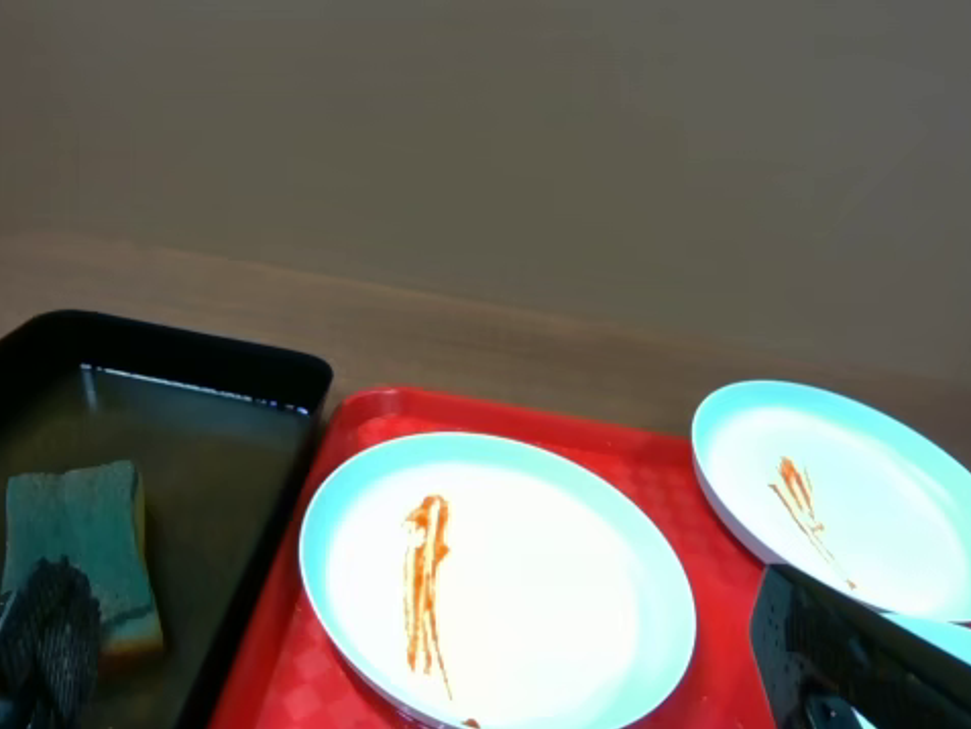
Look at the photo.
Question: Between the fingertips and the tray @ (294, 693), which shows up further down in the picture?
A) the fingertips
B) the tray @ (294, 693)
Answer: B

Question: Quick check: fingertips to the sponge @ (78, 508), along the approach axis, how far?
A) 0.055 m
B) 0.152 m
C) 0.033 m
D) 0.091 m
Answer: B

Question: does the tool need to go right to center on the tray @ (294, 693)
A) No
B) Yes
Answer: A

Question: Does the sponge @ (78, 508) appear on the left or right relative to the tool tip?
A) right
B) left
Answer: B

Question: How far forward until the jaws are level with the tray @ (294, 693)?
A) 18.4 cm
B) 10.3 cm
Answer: B

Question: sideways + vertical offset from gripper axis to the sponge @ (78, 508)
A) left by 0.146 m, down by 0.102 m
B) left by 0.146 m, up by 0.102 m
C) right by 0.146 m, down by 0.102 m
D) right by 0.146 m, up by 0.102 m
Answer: A

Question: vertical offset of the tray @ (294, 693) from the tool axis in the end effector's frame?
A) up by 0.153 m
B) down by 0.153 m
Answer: B

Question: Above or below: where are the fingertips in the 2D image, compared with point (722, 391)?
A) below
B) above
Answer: A

